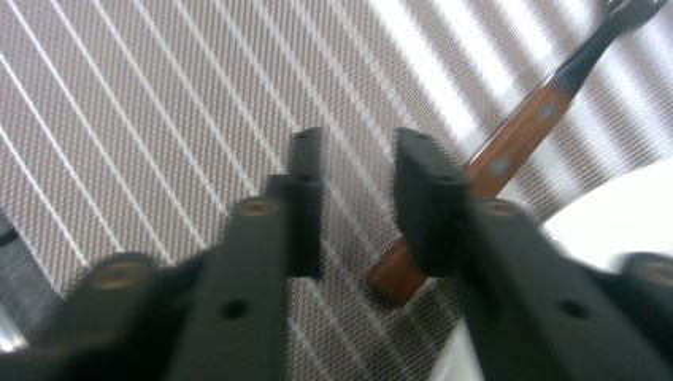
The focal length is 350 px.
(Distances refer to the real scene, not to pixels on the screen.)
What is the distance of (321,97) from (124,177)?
75 millimetres

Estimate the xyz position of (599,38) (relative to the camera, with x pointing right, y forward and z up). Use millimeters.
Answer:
(105, 136, 61)

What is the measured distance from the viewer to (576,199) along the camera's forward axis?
0.134 meters

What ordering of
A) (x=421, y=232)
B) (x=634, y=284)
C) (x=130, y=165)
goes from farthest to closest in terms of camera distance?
(x=130, y=165)
(x=421, y=232)
(x=634, y=284)

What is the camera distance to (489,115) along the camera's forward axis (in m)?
0.133

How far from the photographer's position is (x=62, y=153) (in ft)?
0.390

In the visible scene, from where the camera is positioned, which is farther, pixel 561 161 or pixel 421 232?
pixel 561 161

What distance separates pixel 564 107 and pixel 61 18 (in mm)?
187

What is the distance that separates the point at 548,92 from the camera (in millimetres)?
128

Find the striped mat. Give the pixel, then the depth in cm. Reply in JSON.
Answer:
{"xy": [159, 96], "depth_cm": 12.3}

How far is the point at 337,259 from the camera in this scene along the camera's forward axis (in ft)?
0.410

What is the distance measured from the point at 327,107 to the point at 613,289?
0.321 ft

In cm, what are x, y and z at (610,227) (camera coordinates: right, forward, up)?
(7.8, 9.7, -1.1)

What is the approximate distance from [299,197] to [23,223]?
105mm

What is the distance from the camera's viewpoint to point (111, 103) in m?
0.121

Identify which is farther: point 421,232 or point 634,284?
point 421,232

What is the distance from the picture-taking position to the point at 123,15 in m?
0.123

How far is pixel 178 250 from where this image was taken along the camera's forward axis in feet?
0.395
